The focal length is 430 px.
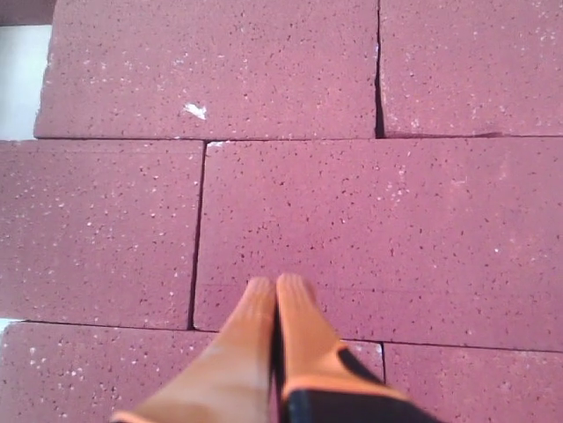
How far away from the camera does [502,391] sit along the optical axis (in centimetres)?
23.1

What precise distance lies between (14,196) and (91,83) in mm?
93

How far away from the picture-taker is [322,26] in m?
0.292

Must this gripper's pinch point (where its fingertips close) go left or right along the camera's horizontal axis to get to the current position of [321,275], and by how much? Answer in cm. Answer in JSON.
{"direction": "right", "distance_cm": 2.5}

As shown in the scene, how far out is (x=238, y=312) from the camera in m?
0.093

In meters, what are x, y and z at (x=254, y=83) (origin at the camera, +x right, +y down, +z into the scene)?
(-0.017, -0.073, 0.290)

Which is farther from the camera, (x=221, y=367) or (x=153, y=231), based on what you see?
(x=153, y=231)

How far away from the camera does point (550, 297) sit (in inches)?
9.33

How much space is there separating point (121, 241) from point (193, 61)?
13.0cm

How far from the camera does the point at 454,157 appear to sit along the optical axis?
0.260m

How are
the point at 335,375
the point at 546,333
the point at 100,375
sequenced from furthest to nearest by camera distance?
the point at 100,375 > the point at 546,333 > the point at 335,375

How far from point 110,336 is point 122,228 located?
0.066 meters

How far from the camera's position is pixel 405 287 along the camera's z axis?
0.815ft

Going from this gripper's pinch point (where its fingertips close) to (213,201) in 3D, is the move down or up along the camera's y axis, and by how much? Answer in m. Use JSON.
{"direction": "up", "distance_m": 0.027}

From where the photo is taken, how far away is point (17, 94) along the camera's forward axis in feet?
1.222

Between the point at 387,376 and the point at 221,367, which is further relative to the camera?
the point at 387,376

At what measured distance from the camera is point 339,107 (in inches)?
10.94

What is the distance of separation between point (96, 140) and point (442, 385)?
0.262 metres

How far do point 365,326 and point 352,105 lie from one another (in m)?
0.135

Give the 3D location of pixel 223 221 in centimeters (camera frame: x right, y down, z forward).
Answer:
(-3.6, 1.8, 27.2)

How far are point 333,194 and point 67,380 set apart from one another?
19.7cm

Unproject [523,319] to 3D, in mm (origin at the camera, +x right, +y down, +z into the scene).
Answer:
(132, 68, 237)

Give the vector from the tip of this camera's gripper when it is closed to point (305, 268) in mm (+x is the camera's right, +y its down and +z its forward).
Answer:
(16, 13, 139)

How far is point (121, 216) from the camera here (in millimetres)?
283

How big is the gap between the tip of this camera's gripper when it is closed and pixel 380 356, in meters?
0.146

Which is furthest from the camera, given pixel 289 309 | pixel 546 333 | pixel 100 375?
pixel 100 375

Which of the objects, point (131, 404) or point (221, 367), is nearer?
point (221, 367)
